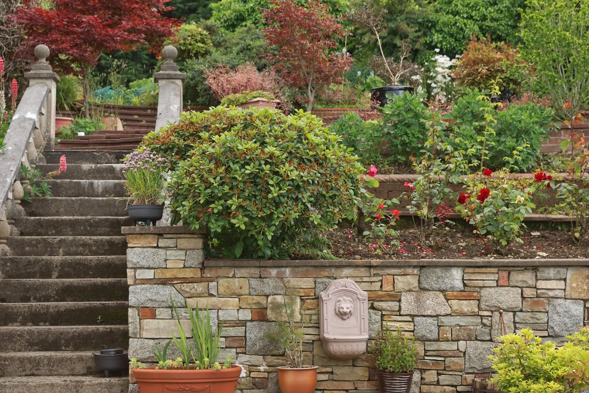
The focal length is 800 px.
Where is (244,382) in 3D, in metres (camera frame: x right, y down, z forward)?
(-0.37, 1.39, 5.94)

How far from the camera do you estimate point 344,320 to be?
5.84 meters

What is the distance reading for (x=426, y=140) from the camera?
8133 millimetres

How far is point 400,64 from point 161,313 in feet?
24.3

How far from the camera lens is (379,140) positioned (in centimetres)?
841

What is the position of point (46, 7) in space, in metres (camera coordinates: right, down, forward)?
(-3.86, -2.94, 12.42)

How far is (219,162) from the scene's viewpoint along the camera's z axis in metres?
5.84

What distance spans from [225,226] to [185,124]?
1.03 m

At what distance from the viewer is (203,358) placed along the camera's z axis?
5733mm

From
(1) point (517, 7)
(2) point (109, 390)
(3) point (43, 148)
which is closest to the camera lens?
(2) point (109, 390)

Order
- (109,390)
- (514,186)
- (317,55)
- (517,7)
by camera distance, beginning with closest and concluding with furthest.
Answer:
(109,390) < (514,186) < (317,55) < (517,7)

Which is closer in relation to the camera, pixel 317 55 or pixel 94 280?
pixel 94 280

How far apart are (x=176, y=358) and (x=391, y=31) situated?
12.9 metres

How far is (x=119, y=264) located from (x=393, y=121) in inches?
126

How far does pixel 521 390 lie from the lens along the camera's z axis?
4954mm

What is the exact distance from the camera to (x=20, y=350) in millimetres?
6359

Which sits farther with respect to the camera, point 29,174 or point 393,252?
point 29,174

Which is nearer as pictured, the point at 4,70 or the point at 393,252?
the point at 393,252

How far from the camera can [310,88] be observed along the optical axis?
11452 millimetres

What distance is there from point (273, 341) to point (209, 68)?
776 cm

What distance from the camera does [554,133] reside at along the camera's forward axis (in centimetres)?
950

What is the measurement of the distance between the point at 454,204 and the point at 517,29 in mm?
10950

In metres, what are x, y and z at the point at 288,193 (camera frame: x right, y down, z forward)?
(-0.04, -0.02, 5.80)
